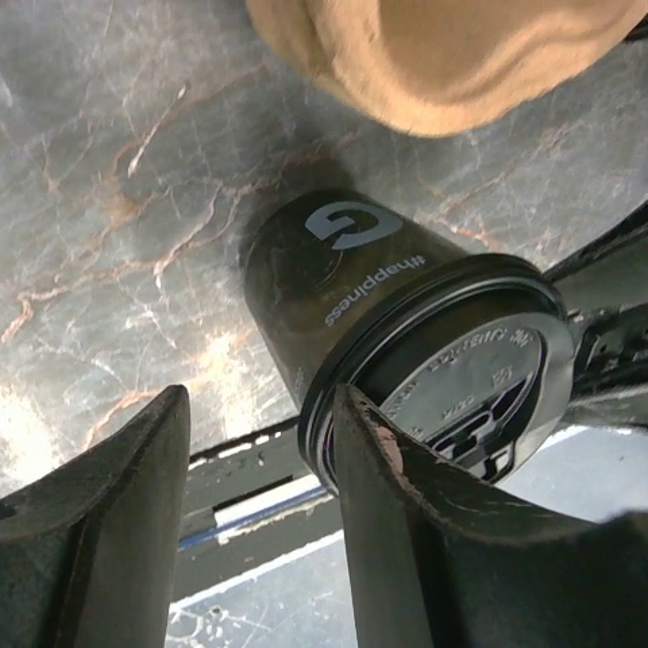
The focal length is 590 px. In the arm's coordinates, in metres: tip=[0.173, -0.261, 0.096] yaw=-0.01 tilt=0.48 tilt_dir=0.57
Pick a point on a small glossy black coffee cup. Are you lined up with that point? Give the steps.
Small glossy black coffee cup: pixel (411, 317)
Where the gripper would land: (164, 248)
Gap right in the picture ~ 0.040 m
Gap up in the picture ~ 0.016 m, after correcting for the viewing angle (in raw pixels, the point is below the landing spot)
Picture right, in the arm's axes = (cos(yaw), sin(yaw)) = (cos(-0.01), sin(-0.01)) = (1.000, -0.010)
Picture up, in the arm's axes = (-sin(yaw), cos(yaw)) = (0.010, 1.000)
Move = gap right * picture right + gap up * picture up = 0.040 * (1.000, -0.010) + 0.016 * (0.010, 1.000) = (0.040, 0.016) m
New position = tip + move = (0.173, -0.261) + (0.040, 0.016) = (0.213, -0.245) m
Length of the move = sqrt(0.040**2 + 0.016**2) = 0.043 m
Lined up (within 0.02 m)? 0.043 >= 0.02, so no
